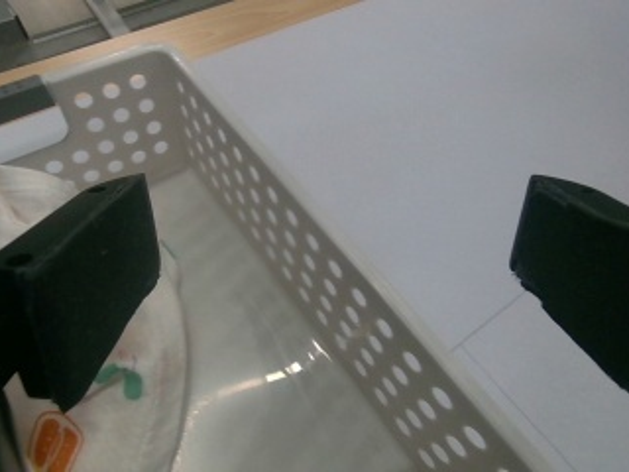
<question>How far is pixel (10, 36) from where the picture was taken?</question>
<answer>133 cm</answer>
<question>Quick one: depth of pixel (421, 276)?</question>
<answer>25 cm</answer>
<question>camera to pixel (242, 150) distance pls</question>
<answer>19 cm</answer>
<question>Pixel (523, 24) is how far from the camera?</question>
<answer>42 cm</answer>
